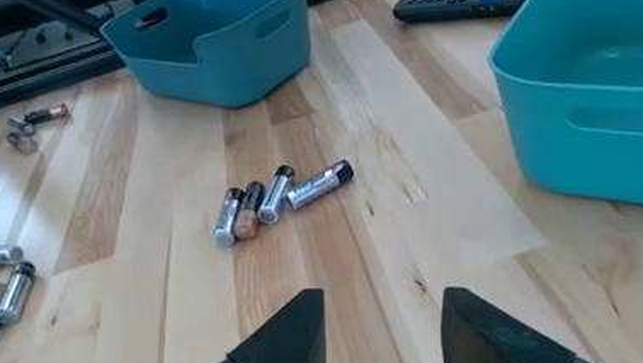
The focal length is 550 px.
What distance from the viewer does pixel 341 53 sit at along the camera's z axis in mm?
578

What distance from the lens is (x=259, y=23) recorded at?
0.50m

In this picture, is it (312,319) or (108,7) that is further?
(108,7)

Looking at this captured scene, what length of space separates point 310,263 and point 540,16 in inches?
8.68

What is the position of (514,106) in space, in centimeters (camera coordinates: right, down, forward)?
(10.4, -4.0, 29.7)

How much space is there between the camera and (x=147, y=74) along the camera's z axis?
1.857 ft

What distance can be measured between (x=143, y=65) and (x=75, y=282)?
0.843 feet

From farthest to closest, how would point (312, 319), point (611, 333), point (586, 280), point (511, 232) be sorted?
1. point (511, 232)
2. point (586, 280)
3. point (611, 333)
4. point (312, 319)

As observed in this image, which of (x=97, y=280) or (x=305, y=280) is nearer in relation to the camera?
(x=305, y=280)

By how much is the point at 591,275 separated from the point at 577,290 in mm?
13

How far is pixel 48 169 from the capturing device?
1.750 feet

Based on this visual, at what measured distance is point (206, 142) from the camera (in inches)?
19.41

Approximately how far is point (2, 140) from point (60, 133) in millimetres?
84

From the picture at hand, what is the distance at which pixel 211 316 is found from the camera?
1.025 ft

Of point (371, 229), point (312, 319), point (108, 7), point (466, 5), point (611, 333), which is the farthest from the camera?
point (108, 7)

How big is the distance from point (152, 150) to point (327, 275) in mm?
263

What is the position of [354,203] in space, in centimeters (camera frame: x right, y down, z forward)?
(2.2, 1.5, 36.6)

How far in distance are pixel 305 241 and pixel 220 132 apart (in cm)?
19.3

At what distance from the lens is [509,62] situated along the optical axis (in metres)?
0.33

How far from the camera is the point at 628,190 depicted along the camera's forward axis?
0.29 metres

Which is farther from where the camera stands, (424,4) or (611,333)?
(424,4)

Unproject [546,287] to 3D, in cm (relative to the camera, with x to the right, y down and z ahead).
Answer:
(11.3, 5.3, 27.0)

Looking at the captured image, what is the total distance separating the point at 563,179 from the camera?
309 mm
